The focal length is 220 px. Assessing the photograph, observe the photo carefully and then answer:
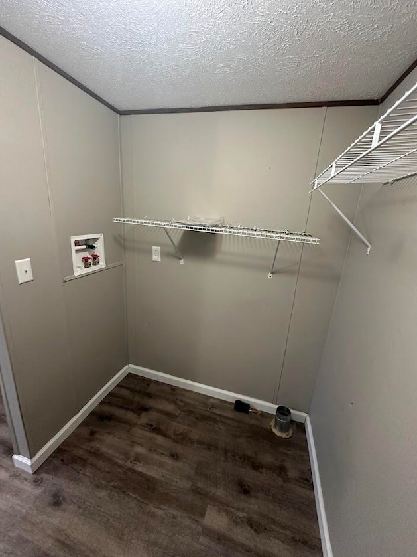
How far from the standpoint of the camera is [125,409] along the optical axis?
1.97 m

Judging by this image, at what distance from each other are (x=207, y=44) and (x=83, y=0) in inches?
19.1

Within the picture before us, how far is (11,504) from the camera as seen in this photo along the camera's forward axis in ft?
4.22

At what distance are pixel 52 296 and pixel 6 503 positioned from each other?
3.94ft

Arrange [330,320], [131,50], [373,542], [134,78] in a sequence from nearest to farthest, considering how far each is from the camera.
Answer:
1. [373,542]
2. [131,50]
3. [134,78]
4. [330,320]

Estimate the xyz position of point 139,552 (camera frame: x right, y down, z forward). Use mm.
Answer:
(-354, 1405, 1157)

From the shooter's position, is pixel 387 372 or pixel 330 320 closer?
pixel 387 372

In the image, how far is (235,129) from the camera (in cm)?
155

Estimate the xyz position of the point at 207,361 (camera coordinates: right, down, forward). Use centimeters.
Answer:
(-1, 77, 209)

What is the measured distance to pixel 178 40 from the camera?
3.16 feet

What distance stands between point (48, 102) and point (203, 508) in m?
2.51

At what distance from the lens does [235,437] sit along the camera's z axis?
178 cm

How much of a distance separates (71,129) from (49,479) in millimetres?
2220

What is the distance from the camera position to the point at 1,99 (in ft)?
3.36

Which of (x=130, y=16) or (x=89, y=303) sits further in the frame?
(x=89, y=303)

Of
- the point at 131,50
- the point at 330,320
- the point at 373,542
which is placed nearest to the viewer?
the point at 373,542

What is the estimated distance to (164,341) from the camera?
2.18 m

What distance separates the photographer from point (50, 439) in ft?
5.06

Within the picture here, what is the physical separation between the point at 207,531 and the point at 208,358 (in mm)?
1062

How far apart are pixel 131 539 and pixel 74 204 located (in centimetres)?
196

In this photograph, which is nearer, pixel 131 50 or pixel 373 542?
pixel 373 542

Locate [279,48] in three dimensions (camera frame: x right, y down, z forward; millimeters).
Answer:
(311, -1009, 971)

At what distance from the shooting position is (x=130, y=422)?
1.85 meters
